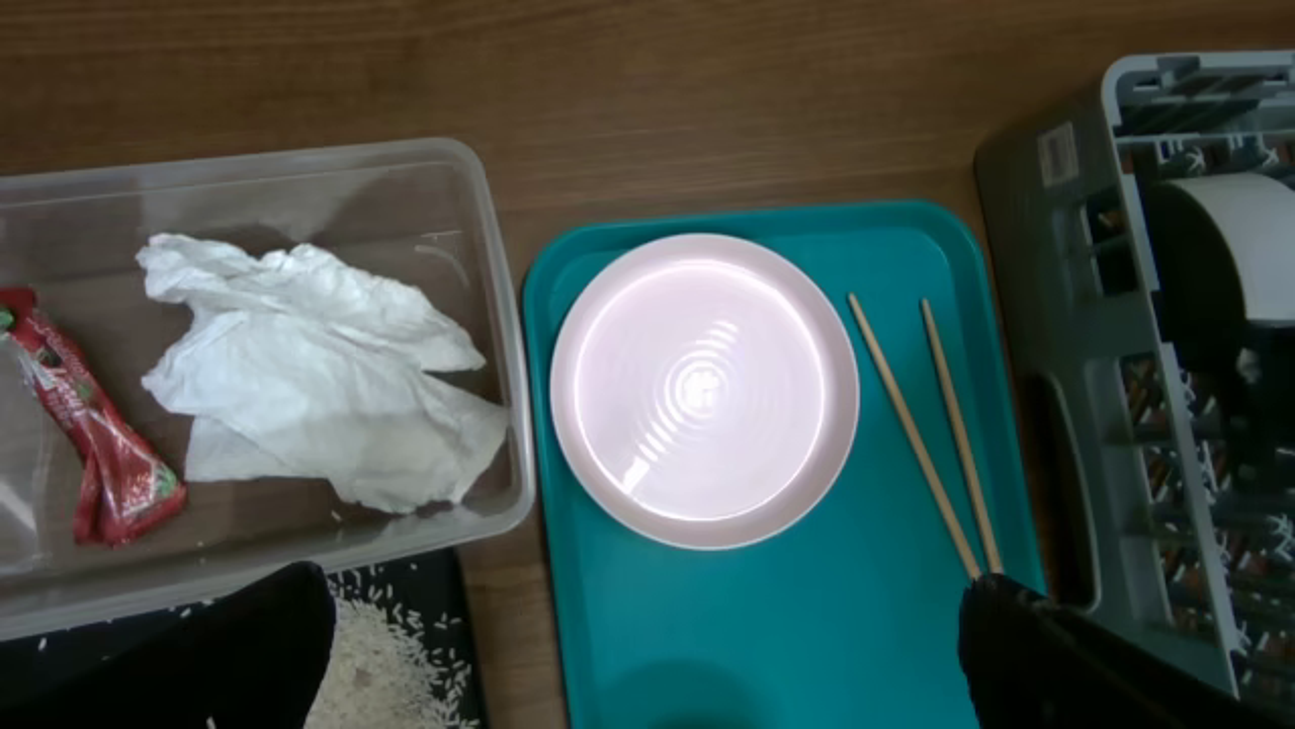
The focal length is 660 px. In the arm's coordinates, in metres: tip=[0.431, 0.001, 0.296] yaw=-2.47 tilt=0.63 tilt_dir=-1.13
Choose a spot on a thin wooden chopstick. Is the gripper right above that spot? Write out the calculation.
Thin wooden chopstick: pixel (871, 337)
Going straight down, the gripper lands at: (562, 499)
Gap right in the picture ≈ 0.197 m
Gap up in the picture ≈ 0.104 m
Picture right, in the arm's axes = (cos(yaw), sin(yaw)) = (cos(-2.47), sin(-2.47)) = (-0.783, -0.622)
Picture up, in the arm's axes = (-sin(yaw), cos(yaw)) = (0.622, -0.783)
Move = gap right × picture right + gap up × picture up = 0.197 × (-0.783, -0.622) + 0.104 × (0.622, -0.783) = (-0.090, -0.204) m
Goal = tip + move = (0.431, 0.001) + (-0.090, -0.204) = (0.341, -0.203) m
Distance to move = √((-0.090)² + (-0.204)²) = 0.223 m
Lined up (within 0.02 m)? 0.223 ≥ 0.02, so no
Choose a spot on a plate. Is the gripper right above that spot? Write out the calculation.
Plate: pixel (703, 383)
Going straight down, the gripper lands at: (562, 499)
Gap right in the picture ≈ 0.084 m
Gap up in the picture ≈ 0.070 m
Picture right, in the arm's axes = (cos(yaw), sin(yaw)) = (cos(-2.47), sin(-2.47)) = (-0.783, -0.622)
Picture up, in the arm's axes = (-sin(yaw), cos(yaw)) = (0.622, -0.783)
Move = gap right × picture right + gap up × picture up = 0.084 × (-0.783, -0.622) + 0.070 × (0.622, -0.783) = (-0.022, -0.107) m
Goal = tip + move = (0.431, 0.001) + (-0.022, -0.107) = (0.409, -0.106) m
Distance to move = √((-0.022)² + (-0.107)²) = 0.109 m
Lined up (within 0.02 m)? 0.109 ≥ 0.02, so no
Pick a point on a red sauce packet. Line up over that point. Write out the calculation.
Red sauce packet: pixel (132, 489)
Going straight down, the gripper lands at: (562, 499)
Gap right in the picture ≈ -0.220 m
Gap up in the picture ≈ 0.005 m
Picture right, in the arm's axes = (cos(yaw), sin(yaw)) = (cos(-2.47), sin(-2.47)) = (-0.783, -0.622)
Picture up, in the arm's axes = (-sin(yaw), cos(yaw)) = (0.622, -0.783)
Move = gap right × picture right + gap up × picture up = -0.220 × (-0.783, -0.622) + 0.005 × (0.622, -0.783) = (0.175, 0.133) m
Goal = tip + move = (0.431, 0.001) + (0.175, 0.133) = (0.606, 0.134) m
Distance to move = √(0.175² + 0.133²) = 0.220 m
Lined up to begin with (within 0.02 m)? 0.220 ≥ 0.02, so no
